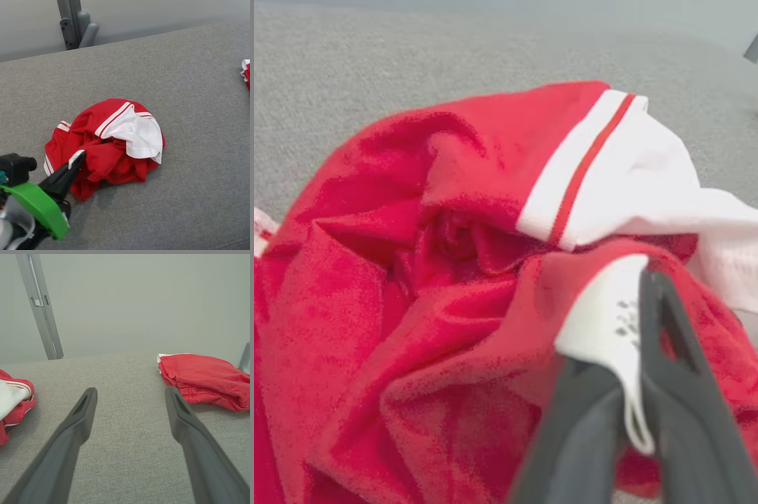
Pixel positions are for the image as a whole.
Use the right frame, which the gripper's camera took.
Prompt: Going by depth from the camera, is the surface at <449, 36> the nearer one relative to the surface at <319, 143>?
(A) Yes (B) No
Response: (B) No

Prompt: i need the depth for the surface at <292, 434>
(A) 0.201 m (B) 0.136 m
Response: (B) 0.136 m

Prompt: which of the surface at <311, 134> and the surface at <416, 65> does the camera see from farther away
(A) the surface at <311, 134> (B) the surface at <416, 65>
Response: (B) the surface at <416, 65>

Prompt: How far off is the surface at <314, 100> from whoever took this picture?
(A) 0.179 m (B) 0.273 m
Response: (B) 0.273 m

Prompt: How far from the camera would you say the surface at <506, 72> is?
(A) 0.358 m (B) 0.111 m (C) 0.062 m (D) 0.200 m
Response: (A) 0.358 m

